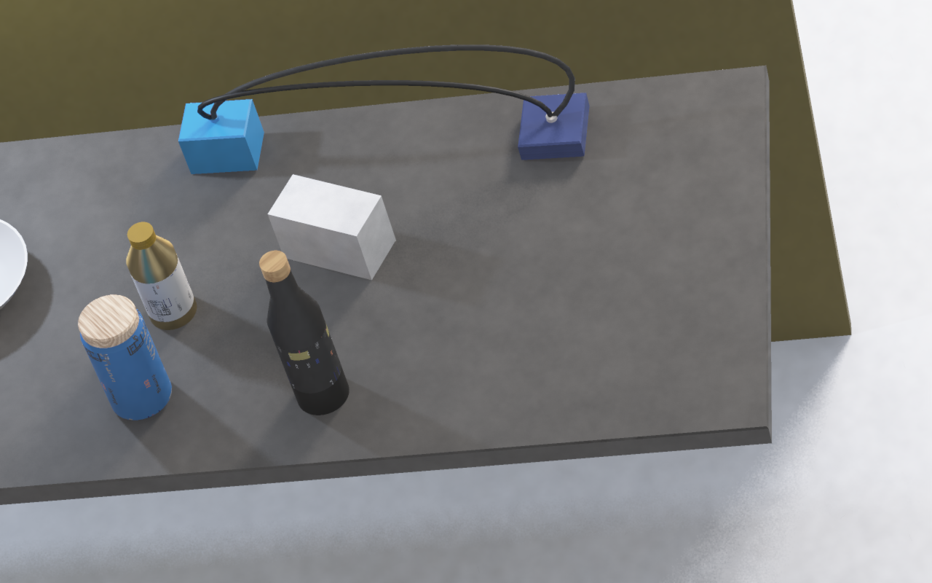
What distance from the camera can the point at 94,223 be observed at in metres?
3.996

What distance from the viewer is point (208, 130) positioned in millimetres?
3968

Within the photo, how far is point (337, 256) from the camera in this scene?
384.5 cm

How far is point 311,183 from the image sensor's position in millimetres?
3858

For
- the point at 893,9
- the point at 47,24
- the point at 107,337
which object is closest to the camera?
the point at 107,337

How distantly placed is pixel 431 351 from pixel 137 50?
2.663 feet

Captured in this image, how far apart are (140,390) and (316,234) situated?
0.272m

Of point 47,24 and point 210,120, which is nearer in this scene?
point 210,120

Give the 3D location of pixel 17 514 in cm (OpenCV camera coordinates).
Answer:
(-64.4, 31.9, 484.0)

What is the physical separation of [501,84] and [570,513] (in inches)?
25.10

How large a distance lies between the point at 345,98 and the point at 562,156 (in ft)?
1.922

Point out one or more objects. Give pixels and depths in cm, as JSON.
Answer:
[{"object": "jar", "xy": [124, 357], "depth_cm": 369.9}, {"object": "block", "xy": [332, 227], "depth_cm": 380.8}]

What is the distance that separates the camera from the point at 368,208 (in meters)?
3.815

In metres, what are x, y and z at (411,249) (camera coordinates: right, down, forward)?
(-0.063, -0.048, 3.868)

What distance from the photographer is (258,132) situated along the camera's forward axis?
4.010 m

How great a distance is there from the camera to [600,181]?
3.876 m

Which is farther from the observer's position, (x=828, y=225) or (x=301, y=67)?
(x=828, y=225)

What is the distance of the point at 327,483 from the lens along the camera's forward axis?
4761 mm
